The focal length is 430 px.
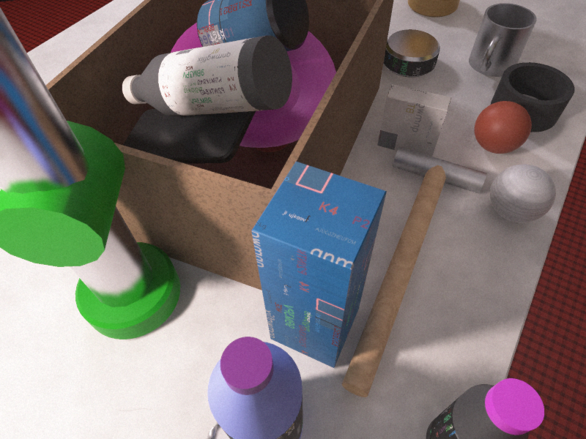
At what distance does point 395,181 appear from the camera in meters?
0.554

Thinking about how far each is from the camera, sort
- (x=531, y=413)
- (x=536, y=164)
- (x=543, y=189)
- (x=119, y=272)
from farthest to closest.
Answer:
(x=536, y=164) > (x=543, y=189) > (x=119, y=272) > (x=531, y=413)

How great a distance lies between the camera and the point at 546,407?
1267 millimetres

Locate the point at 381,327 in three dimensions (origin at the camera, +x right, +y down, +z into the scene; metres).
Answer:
(0.085, 0.103, 0.414)

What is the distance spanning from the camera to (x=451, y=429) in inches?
12.30

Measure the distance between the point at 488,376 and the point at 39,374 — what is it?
432mm

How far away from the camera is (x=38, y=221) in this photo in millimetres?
286

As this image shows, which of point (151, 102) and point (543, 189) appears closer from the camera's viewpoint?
point (151, 102)

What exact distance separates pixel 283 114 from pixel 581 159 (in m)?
1.810

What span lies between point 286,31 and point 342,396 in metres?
0.368

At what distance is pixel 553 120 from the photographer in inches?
23.24

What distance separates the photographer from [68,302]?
46.4cm

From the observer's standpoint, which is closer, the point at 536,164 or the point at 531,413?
the point at 531,413

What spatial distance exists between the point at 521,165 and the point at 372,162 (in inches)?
6.93

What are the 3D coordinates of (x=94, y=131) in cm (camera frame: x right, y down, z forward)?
(-15.1, -6.7, 32.9)

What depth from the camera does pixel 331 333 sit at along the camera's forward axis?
1.154 ft

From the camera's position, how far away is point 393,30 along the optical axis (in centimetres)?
75.9

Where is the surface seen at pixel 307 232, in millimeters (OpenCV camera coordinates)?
(9, 8, 277)

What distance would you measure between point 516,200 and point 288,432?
344 mm

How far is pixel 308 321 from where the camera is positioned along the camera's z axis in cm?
35.5

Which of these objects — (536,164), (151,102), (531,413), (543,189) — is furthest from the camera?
(536,164)

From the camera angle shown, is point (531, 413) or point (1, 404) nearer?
point (531, 413)

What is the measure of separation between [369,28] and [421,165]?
0.578ft
